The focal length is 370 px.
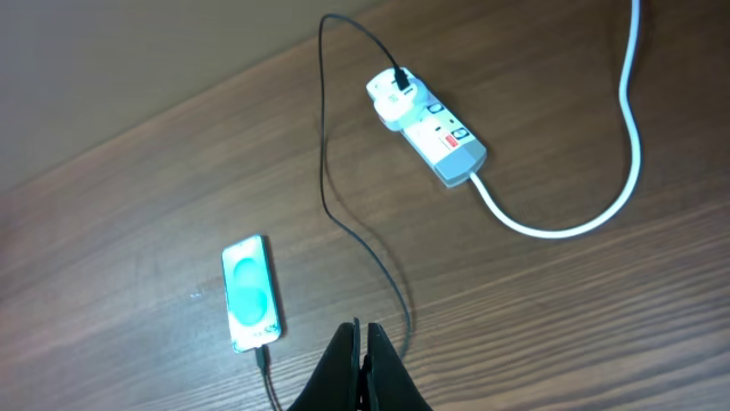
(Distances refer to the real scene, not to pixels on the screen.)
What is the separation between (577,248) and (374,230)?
0.763 feet

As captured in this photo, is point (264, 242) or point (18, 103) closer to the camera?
point (264, 242)

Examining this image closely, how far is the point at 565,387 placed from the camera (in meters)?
0.35

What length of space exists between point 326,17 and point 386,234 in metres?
0.41

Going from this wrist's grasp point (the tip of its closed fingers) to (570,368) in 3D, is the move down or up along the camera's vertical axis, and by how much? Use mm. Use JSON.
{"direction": "down", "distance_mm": 126}

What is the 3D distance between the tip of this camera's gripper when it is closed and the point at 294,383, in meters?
0.39

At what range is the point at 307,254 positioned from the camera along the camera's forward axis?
0.50 m

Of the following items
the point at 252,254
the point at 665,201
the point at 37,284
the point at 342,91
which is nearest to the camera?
the point at 665,201

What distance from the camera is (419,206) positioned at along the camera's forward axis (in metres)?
0.47

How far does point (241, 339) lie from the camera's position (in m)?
0.47

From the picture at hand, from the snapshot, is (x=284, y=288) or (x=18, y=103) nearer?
(x=284, y=288)

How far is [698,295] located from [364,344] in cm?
33.7

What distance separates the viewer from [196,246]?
0.56 meters

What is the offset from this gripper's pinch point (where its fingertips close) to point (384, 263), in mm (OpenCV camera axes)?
(29, 38, 364)

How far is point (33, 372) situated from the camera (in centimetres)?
56.1

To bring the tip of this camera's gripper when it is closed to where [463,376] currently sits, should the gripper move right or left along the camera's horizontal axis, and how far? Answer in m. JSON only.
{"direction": "right", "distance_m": 0.107}

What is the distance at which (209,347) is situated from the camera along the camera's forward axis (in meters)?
0.49

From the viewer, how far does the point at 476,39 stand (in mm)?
551

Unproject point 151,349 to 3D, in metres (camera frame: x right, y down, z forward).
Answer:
(-0.295, 0.203, 0.514)

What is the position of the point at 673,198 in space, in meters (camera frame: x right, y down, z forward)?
(0.331, -0.007, 0.389)

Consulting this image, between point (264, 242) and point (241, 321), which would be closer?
point (241, 321)

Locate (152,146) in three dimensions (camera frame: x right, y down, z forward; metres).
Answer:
(-0.390, -0.108, 0.685)

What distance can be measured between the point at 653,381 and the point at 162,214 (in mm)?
674

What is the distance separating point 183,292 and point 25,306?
0.33 m

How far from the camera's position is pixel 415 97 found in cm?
47.1

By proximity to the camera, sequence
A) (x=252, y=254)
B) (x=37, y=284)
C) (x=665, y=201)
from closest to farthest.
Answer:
(x=665, y=201) < (x=252, y=254) < (x=37, y=284)

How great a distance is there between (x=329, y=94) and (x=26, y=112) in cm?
53.2
